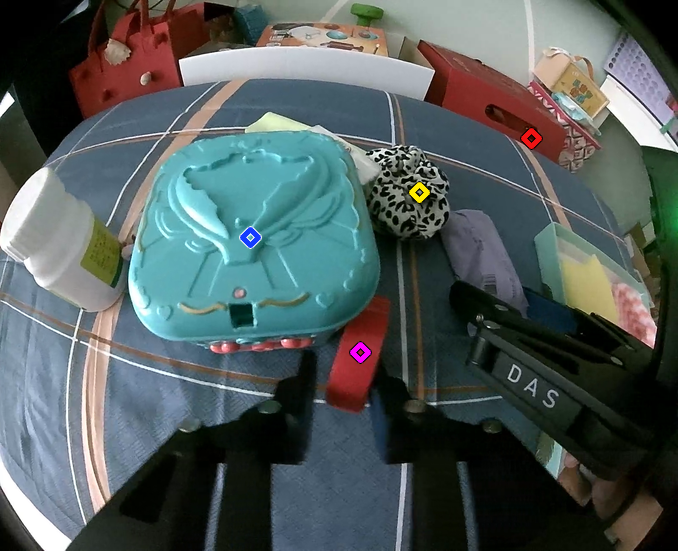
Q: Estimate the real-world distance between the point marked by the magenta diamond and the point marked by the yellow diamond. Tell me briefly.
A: I'd say 4.0 in.
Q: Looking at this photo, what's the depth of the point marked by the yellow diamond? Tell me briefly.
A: Around 5.6 in.
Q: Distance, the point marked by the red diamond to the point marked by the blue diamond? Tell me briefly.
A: About 23.8 in.
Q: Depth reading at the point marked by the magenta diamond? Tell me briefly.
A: It's about 3.7 in away.
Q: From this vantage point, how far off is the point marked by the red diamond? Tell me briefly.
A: 14.1 in from the camera.
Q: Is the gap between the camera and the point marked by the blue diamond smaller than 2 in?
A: no
